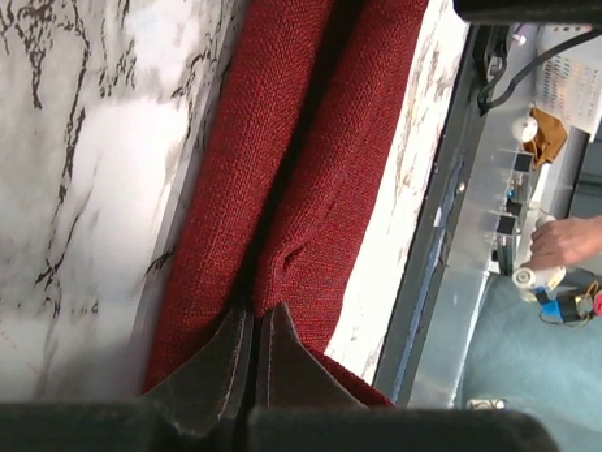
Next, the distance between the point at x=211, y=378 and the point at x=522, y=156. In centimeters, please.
The point at x=211, y=378 and the point at x=522, y=156 are 86.4 cm apart.
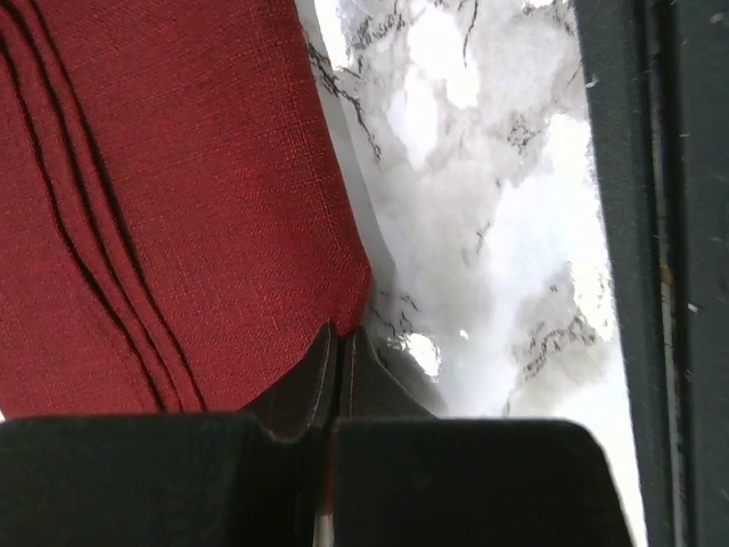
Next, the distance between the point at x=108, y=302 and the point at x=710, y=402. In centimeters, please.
The point at x=108, y=302 and the point at x=710, y=402 are 21.3 cm apart.
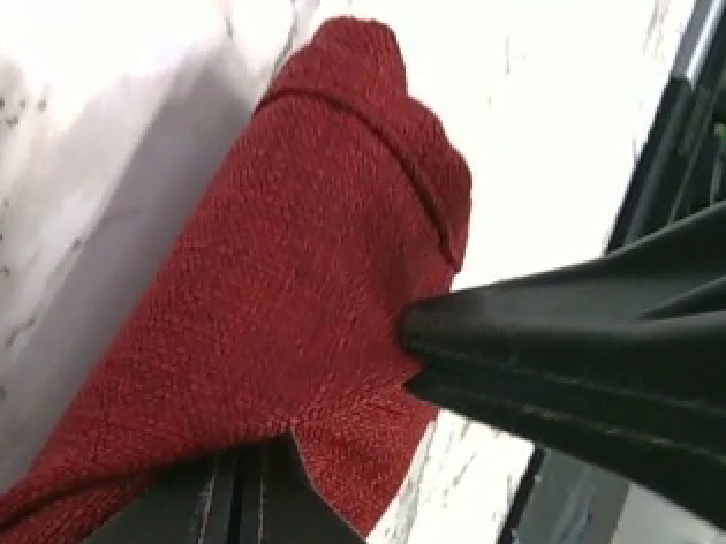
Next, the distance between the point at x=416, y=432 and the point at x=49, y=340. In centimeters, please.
The point at x=416, y=432 and the point at x=49, y=340 are 7.2 cm apart.
